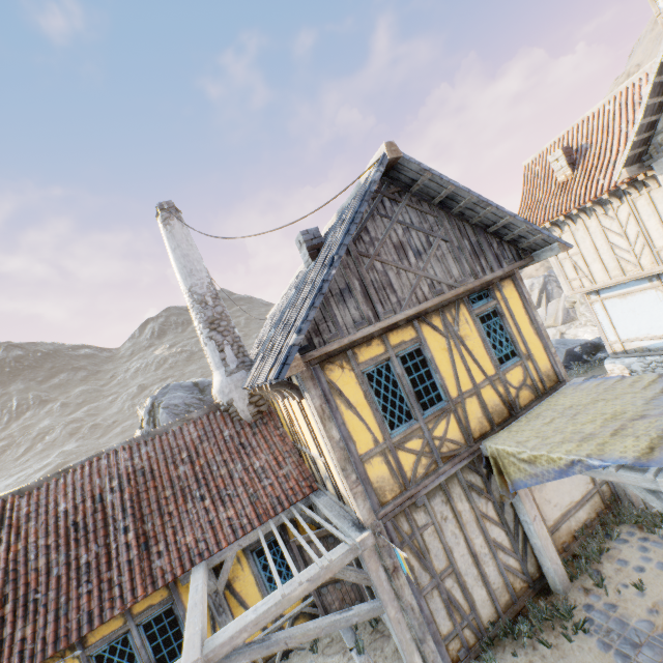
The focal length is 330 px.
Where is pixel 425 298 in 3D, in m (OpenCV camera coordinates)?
(1.84, -0.64, 6.51)

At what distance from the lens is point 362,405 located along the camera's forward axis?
5.93 m

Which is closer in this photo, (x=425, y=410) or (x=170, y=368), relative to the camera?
(x=425, y=410)

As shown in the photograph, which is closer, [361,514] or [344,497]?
[361,514]

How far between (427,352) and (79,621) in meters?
8.37

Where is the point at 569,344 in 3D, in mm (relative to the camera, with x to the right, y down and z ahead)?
(12203, 665, 17016)

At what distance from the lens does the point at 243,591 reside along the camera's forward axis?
293 inches

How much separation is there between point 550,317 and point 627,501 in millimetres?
41734

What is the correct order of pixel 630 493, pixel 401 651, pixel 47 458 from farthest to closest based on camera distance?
pixel 47 458
pixel 630 493
pixel 401 651

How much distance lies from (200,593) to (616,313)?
1566 centimetres

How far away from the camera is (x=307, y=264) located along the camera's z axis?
27.1 feet

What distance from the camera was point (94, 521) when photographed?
757 cm

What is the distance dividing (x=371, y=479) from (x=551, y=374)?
5027mm

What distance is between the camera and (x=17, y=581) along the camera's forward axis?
6703 mm

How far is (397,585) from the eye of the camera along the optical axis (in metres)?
5.55

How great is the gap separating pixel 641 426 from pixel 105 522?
414 inches

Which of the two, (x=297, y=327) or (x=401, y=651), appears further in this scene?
(x=401, y=651)

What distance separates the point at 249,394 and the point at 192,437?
74.6 inches

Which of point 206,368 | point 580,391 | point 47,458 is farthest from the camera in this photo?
point 206,368

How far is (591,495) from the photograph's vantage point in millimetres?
7355

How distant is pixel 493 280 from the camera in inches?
296

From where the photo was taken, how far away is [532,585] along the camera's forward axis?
642 cm

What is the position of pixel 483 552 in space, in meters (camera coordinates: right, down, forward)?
(2.85, 4.16, 6.23)
